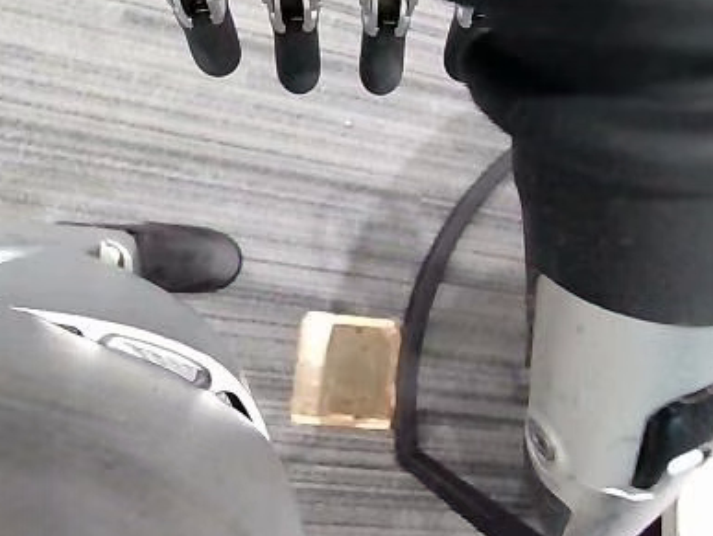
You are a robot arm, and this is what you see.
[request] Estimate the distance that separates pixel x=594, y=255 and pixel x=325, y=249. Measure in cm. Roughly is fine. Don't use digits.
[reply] Fifty-two centimetres
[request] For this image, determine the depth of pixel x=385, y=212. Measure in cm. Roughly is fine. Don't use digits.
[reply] Sixty centimetres
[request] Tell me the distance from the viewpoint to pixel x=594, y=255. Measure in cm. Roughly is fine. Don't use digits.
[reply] Seven centimetres
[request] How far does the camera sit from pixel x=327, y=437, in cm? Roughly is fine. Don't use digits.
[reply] Fifty-seven centimetres
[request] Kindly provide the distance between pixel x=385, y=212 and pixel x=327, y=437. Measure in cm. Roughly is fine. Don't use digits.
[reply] Twenty-four centimetres
